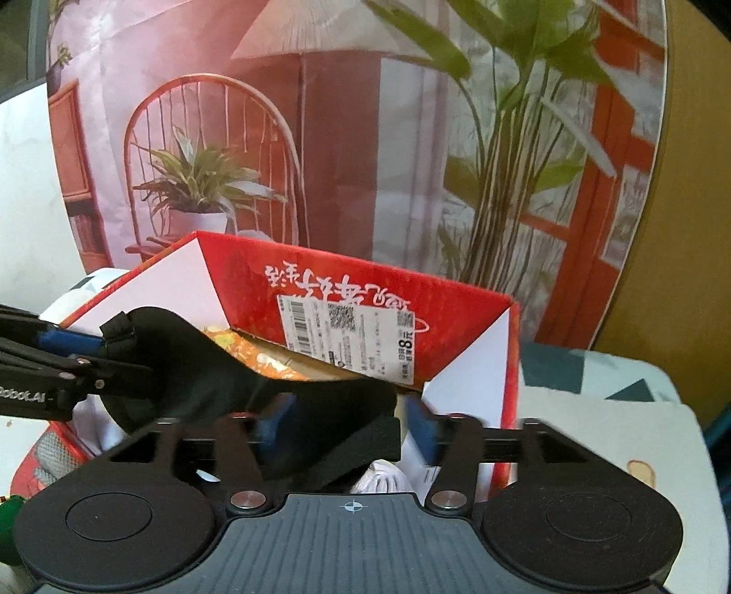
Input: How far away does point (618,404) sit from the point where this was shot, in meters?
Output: 0.298 meters
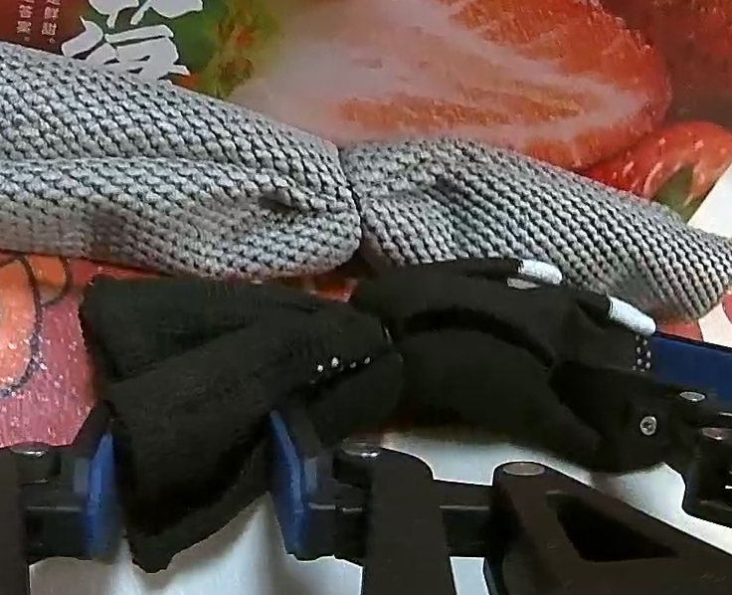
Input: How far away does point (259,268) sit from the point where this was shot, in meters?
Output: 0.207 meters
